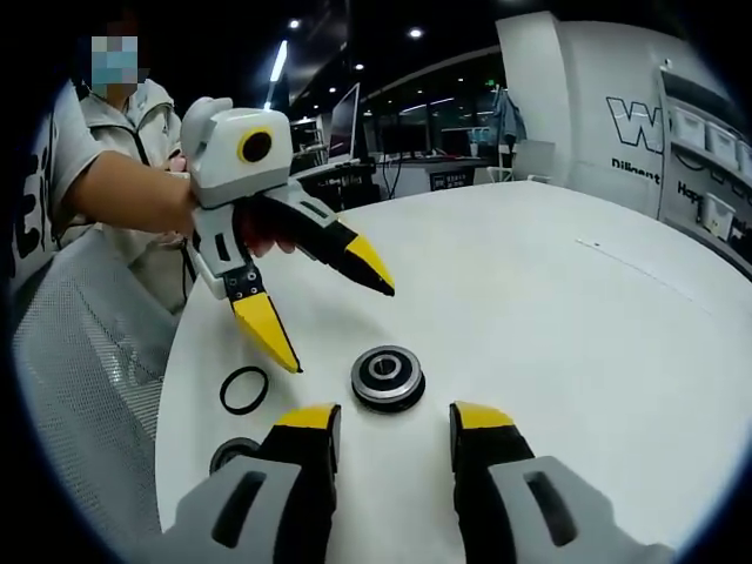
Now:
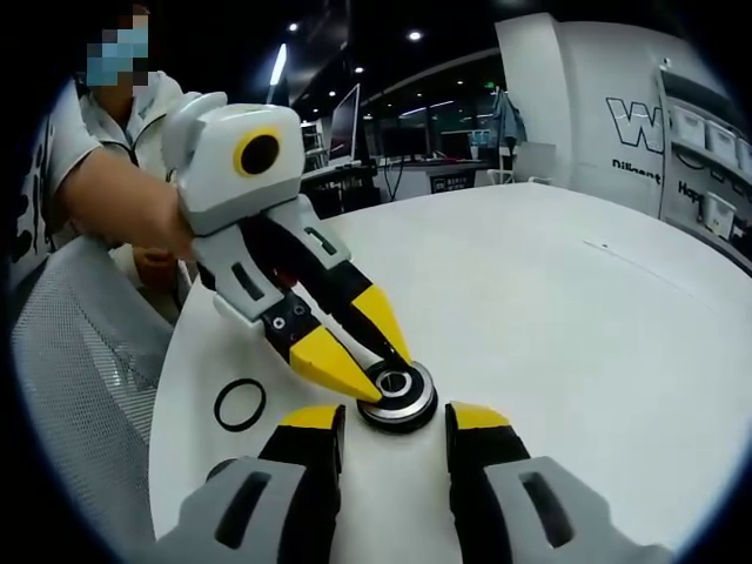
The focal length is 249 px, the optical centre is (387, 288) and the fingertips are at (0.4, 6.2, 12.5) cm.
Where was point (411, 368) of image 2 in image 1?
[401, 354]
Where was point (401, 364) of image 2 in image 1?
[392, 351]
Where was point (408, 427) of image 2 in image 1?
[396, 407]
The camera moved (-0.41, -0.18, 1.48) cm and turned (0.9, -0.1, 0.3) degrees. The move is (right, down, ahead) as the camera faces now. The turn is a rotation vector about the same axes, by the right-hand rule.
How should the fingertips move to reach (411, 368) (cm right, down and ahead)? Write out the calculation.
Match in image 1: (401, 354)
Lens distortion: too large to triangulate
Depth by eye: about 13.1 cm
Right of the camera: about 1.3 cm
Down from the camera: about 4.4 cm
From the fingertips = (right, down, depth) - fingertips = (1.3, 4.4, 13.1) - (0.4, 6.2, 12.5) = (0.9, -1.8, 0.6) cm
If I closed now, would that point be between the fingertips? no
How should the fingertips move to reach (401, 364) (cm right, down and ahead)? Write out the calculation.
Match in image 1: (392, 351)
Lens distortion: small
Corrected for the turn = (392, 351) rotated by (-0.9, 0.1, -0.3) degrees = (393, 355)
Parallax in y = 355 - 364 = -9 px, too small to triangulate
Depth by eye: about 13.2 cm
Right of the camera: about 0.8 cm
Down from the camera: about 4.2 cm
From the fingertips = (right, down, depth) - fingertips = (0.8, 4.2, 13.2) - (0.4, 6.2, 12.5) = (0.4, -2.0, 0.7) cm
If I closed now, would that point be between the fingertips? no
